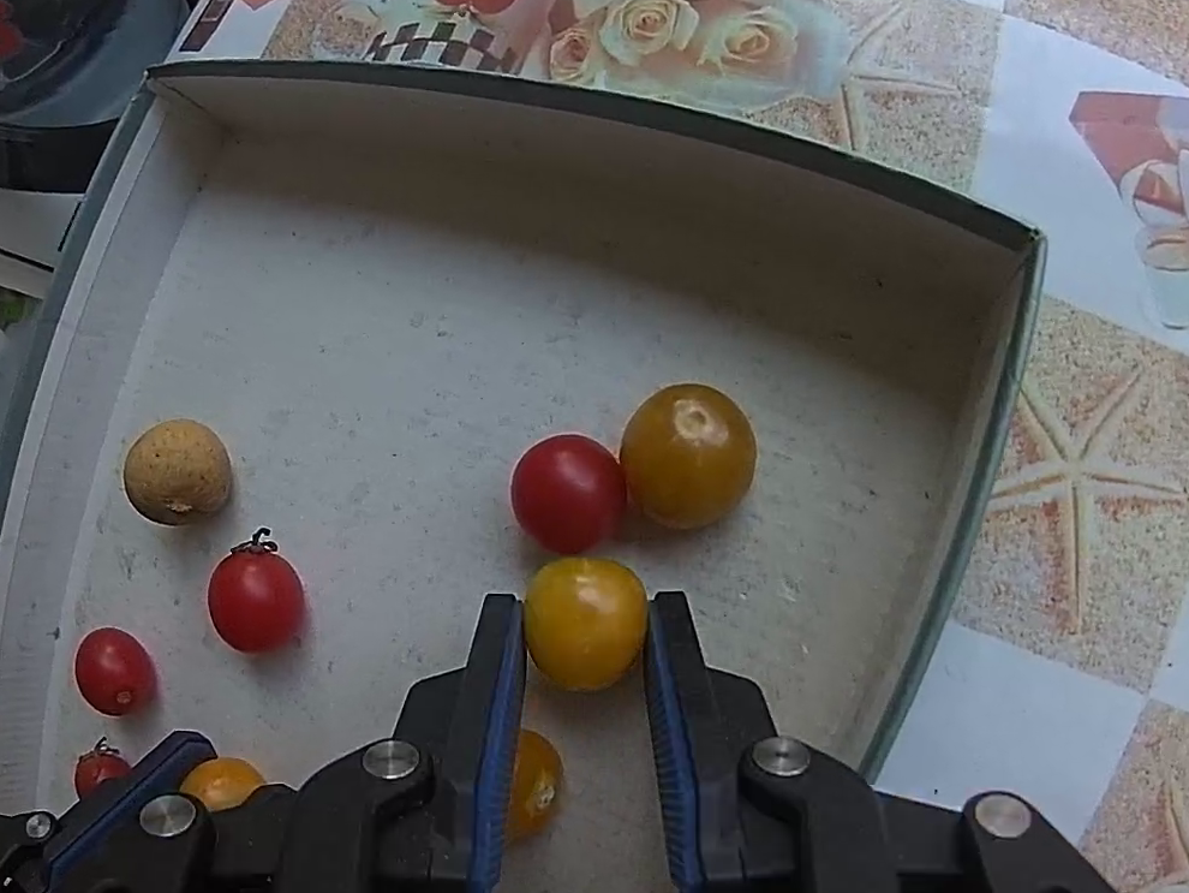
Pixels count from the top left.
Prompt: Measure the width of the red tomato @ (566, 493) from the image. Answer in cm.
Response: 2.0 cm

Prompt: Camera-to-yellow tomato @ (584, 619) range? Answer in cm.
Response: 11.1 cm

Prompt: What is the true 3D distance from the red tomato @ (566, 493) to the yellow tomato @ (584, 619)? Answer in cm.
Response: 2.1 cm

